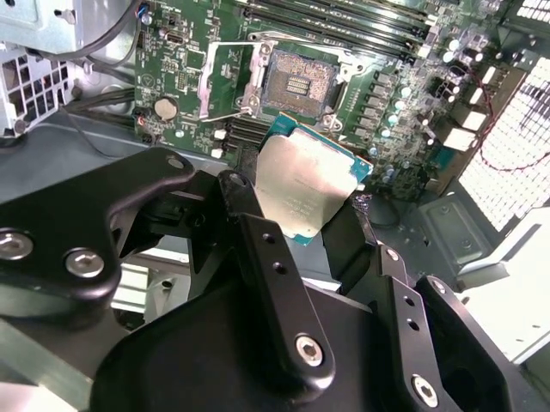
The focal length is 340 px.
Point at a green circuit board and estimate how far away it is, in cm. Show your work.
Location: (396, 56)
Endpoints: (136, 99), (448, 99)
Size in pixels = 448 - 136 = 312 px
Real size: about 28.5 cm
Depth = focal length * real size / size in pixels = 340 * 28.5 / 312 = 31.1 cm
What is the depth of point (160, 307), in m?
0.443
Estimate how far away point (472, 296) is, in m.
0.241
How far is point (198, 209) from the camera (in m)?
0.109
